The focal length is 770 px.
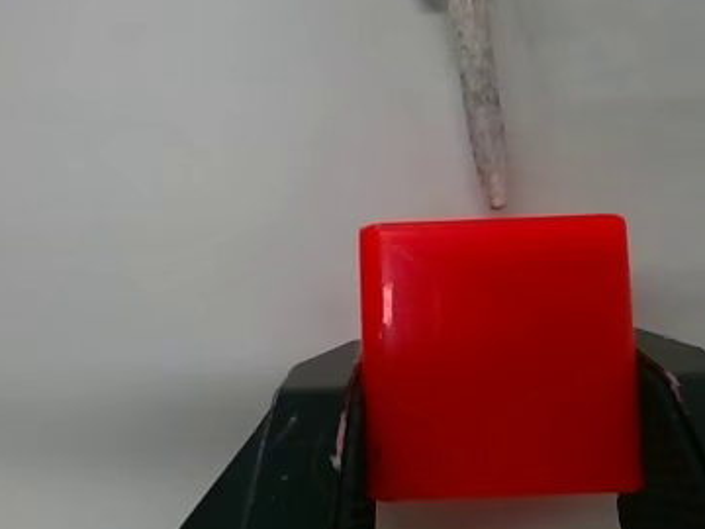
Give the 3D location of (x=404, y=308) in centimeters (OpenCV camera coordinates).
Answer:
(0.5, 0.5, 8.0)

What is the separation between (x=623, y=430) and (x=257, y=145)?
6.6 cm

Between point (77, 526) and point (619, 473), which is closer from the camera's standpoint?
point (619, 473)

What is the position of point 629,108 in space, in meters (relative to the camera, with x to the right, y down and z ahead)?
(0.040, -0.023, 0.110)

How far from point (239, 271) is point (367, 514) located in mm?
45

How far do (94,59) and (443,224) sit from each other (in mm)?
68

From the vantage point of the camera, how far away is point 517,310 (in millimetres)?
78

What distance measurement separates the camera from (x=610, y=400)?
76 millimetres

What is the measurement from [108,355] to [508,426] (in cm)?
6.1

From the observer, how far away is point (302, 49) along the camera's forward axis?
0.383 feet

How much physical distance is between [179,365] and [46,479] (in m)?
0.024

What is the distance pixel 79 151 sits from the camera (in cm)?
11.8

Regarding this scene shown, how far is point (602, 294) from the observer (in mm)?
77

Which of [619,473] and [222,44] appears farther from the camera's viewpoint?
[222,44]

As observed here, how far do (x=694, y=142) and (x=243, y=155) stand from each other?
6.5 cm

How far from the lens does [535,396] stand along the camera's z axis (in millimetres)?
77

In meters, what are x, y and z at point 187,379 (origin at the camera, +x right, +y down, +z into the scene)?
(-0.023, 0.016, 0.109)

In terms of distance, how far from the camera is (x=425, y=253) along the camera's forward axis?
8.0cm

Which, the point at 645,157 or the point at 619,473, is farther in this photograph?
the point at 645,157

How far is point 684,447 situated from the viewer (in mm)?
66

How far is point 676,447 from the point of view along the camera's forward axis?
0.221 ft
